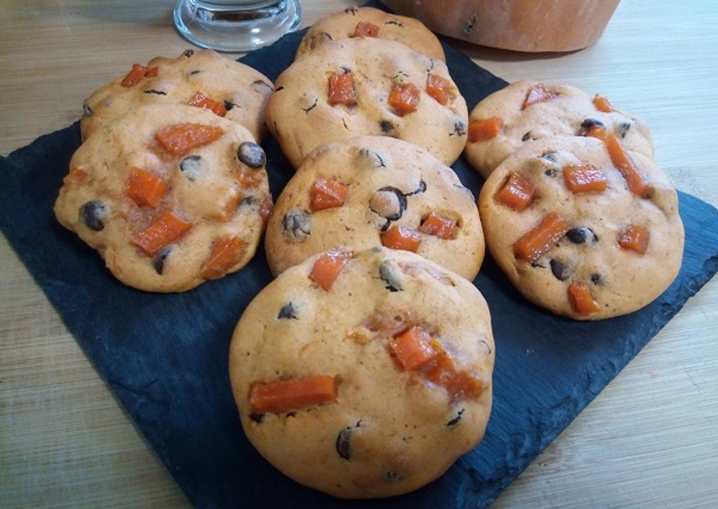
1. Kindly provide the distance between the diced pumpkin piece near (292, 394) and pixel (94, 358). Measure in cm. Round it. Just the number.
8
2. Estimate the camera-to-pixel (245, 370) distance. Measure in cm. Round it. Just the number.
28
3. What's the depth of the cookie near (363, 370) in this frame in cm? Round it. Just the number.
27
